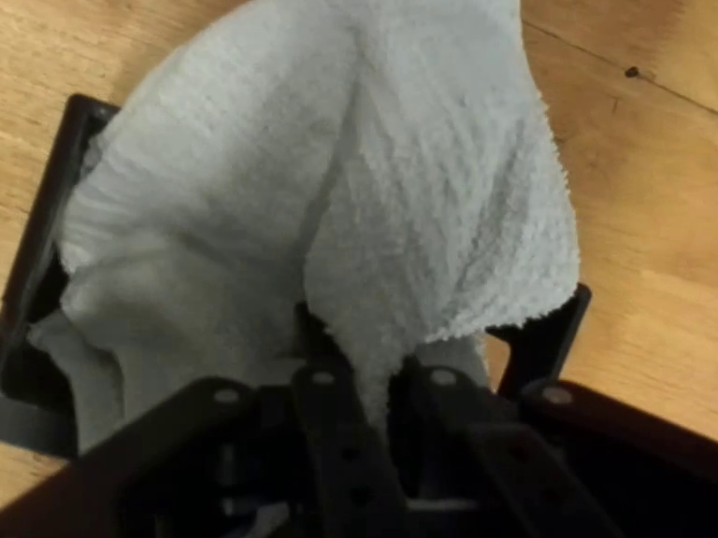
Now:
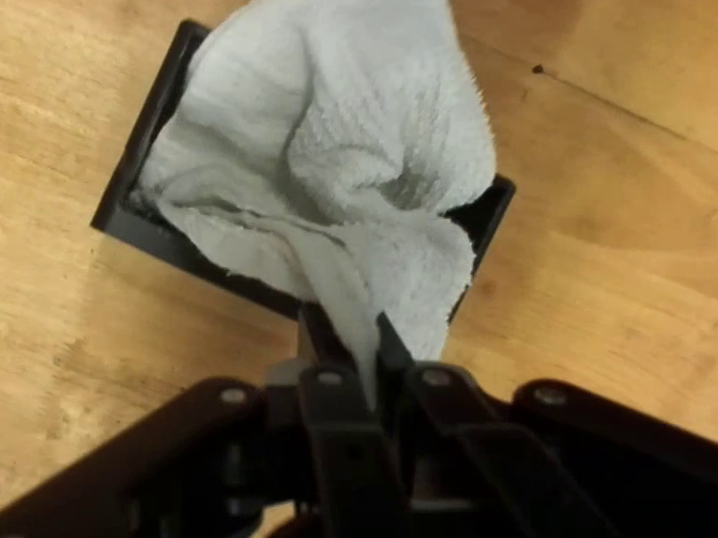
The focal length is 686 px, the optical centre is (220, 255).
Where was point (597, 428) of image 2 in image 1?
on the gripper
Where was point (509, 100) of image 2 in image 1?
[595, 111]
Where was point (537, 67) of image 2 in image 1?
[630, 70]
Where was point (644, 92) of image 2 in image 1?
out of view
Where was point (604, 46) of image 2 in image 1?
[710, 41]
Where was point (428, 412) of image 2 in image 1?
on the gripper
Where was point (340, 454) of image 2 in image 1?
on the gripper
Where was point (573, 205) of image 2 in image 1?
[670, 238]
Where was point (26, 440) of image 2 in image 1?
out of view
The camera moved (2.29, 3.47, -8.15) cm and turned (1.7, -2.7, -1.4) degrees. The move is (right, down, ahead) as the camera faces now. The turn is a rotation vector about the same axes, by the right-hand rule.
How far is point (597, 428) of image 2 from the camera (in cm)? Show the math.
Same point in image 1: it moves with the camera, so can't triangulate
Depth by eye ~ 11.1 cm
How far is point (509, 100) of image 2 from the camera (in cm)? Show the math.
Same point in image 1: (595, 111)
Lens distortion: small
Corrected for the turn = (595, 111) rotated by (-1.7, 2.7, 1.4) degrees = (639, 138)
Disparity in x = 639 - 509 = 130 px
Pixels from centre = 639 - 220 = 419 px
Depth = (focal length * move right - pixels from centre * move ahead) / disparity = (686 * 2.29 - 419 * (-8.15)) / 130 = (1570.94 - (-3414.85)) / 130 = 4985.79 / 130 = 38.4 cm
